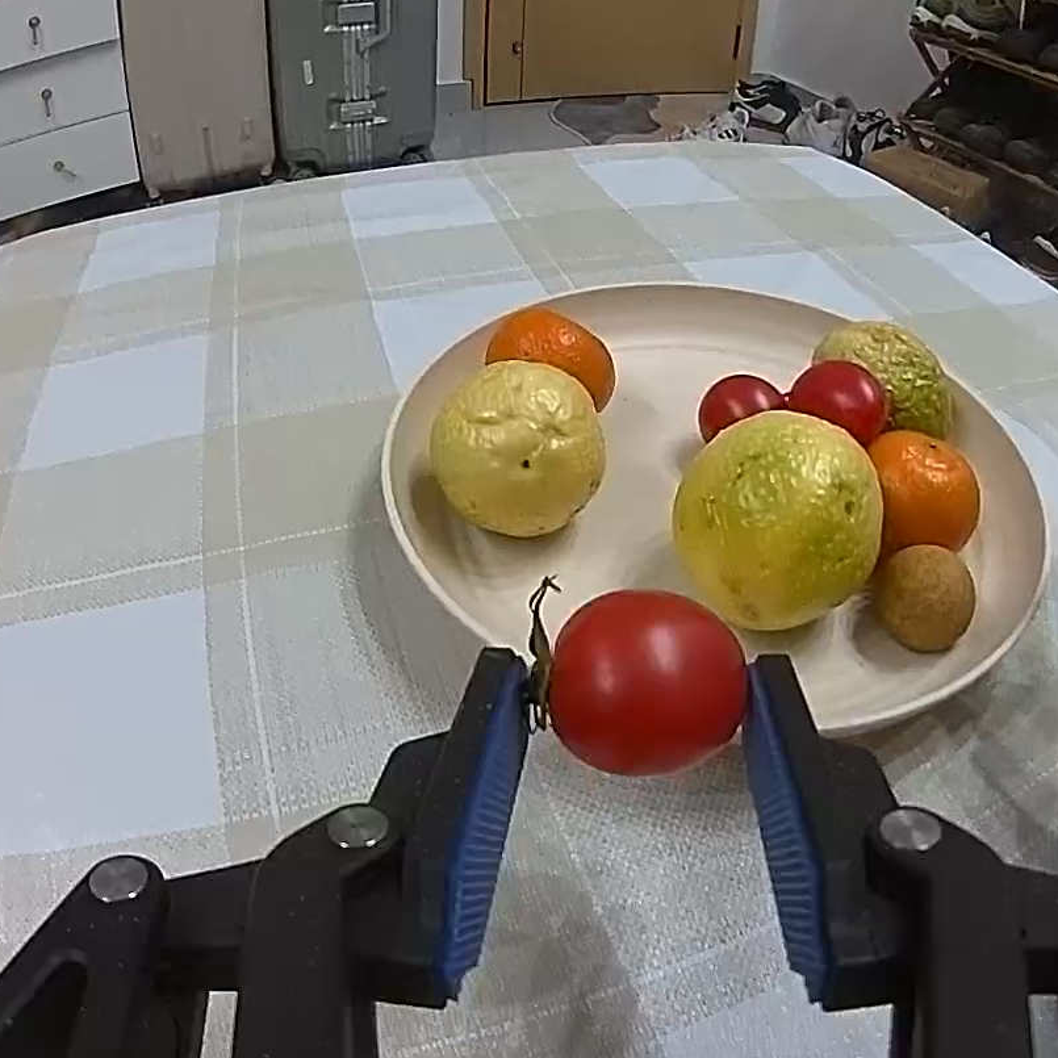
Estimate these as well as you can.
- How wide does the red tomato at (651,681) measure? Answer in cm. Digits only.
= 2.8
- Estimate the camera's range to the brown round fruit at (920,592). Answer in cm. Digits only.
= 19.4
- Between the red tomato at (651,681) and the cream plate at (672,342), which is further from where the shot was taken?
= cream plate
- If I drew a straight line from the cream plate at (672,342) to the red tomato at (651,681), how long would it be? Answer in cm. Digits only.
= 21.3
